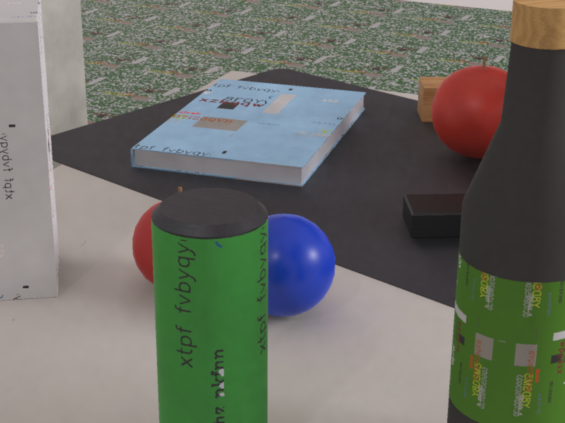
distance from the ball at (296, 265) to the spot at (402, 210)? They're about 0.195 metres apart.
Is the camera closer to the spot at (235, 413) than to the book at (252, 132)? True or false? true
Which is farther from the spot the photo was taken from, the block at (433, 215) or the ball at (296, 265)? The block is deeper.
